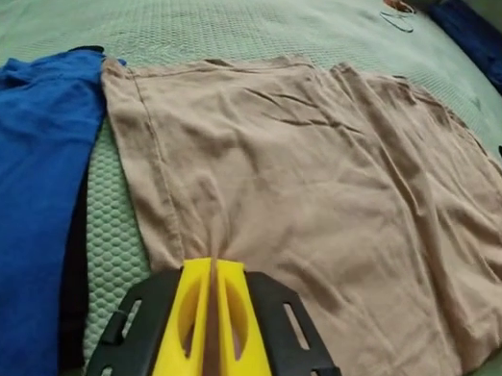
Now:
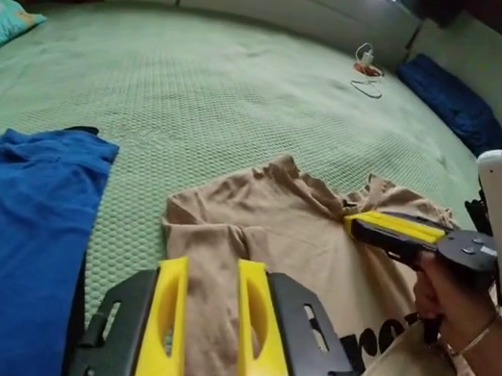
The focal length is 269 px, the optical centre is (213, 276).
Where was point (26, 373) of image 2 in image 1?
[24, 287]
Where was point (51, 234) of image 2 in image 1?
[52, 146]
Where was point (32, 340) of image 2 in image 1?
[30, 253]
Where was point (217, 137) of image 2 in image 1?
[232, 50]
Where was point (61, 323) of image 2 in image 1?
[60, 233]
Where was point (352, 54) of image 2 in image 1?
out of view
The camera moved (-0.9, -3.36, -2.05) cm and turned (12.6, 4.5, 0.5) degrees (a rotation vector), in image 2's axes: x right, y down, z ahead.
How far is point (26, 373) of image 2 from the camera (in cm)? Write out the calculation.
Same point in image 1: (24, 287)
Lens distortion: too large to triangulate
Depth by eye: about 19.4 cm
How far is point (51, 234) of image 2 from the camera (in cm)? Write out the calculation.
Same point in image 1: (52, 146)
Lens distortion: too large to triangulate
Depth by eye: about 25.2 cm
